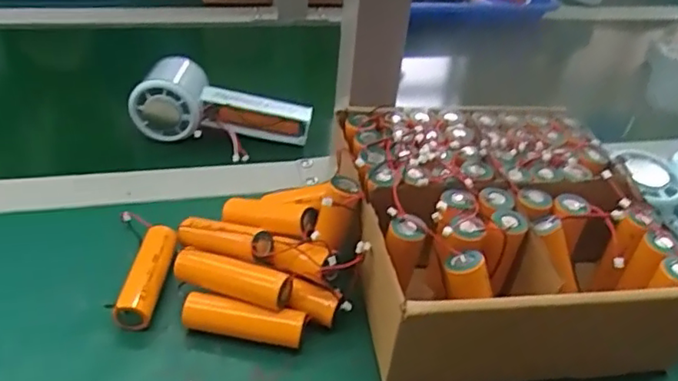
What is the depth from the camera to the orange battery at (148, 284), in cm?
37.5
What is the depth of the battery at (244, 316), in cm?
35.5
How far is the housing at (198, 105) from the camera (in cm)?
52.2
